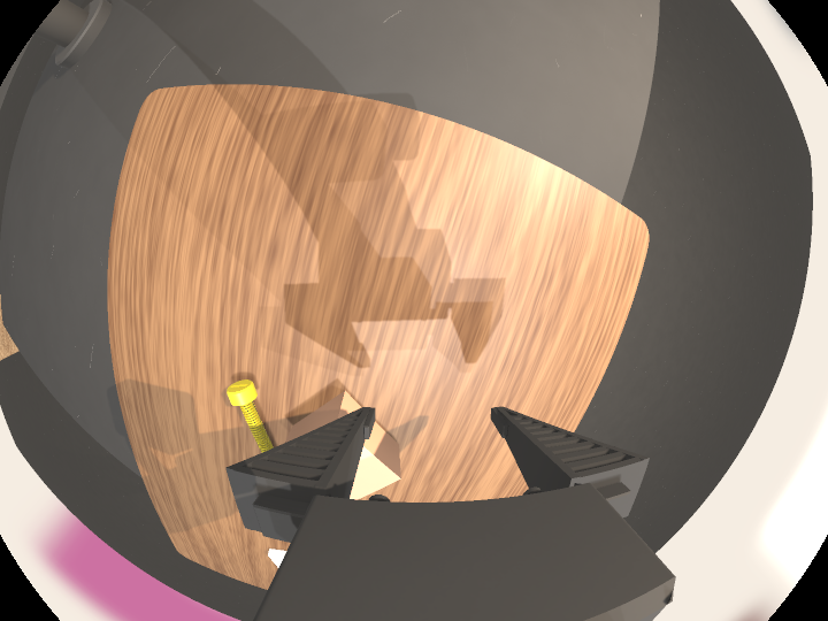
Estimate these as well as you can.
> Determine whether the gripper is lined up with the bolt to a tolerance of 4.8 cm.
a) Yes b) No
b)
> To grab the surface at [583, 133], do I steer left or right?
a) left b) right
b)
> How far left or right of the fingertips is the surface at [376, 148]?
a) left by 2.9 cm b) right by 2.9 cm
a)
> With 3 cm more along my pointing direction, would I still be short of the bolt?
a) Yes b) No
b)
